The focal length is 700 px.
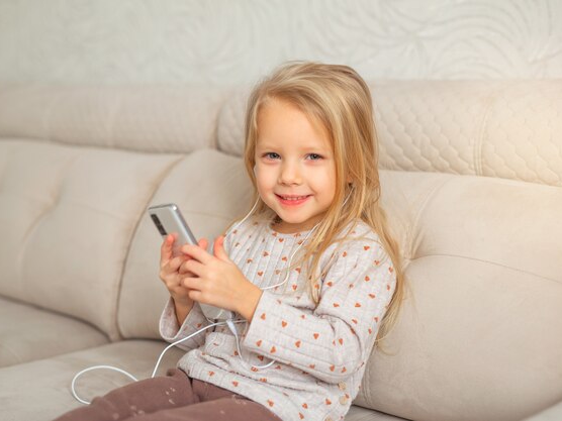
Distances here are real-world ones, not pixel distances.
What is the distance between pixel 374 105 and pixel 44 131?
120 centimetres

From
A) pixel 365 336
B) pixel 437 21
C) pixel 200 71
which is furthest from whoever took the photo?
pixel 200 71

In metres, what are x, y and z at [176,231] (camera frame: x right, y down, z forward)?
(-0.17, 0.03, 1.13)

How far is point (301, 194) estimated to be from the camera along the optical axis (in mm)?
1164

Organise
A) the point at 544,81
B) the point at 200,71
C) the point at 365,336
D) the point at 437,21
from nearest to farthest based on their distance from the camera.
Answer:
the point at 365,336, the point at 544,81, the point at 437,21, the point at 200,71

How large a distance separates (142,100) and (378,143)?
82cm

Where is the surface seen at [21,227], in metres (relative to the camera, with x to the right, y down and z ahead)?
(-0.67, 0.04, 1.83)

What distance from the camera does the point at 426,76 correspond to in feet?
5.05

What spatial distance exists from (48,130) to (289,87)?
48.8 inches

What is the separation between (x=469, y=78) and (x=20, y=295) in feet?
3.93

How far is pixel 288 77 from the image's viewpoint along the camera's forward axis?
120 centimetres

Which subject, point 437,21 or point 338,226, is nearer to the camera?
point 338,226

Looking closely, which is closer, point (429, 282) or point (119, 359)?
point (429, 282)

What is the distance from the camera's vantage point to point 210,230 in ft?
4.86

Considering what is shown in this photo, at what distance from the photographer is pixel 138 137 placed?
191 cm

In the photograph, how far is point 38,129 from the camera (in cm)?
218

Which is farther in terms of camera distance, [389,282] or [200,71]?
[200,71]

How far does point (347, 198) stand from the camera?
123 cm

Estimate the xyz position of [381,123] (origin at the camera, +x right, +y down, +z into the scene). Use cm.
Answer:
(20, -17, 138)

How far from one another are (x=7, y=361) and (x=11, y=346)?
4 centimetres

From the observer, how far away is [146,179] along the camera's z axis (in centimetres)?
172

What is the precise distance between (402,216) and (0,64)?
6.81ft

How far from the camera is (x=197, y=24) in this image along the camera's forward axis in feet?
6.65
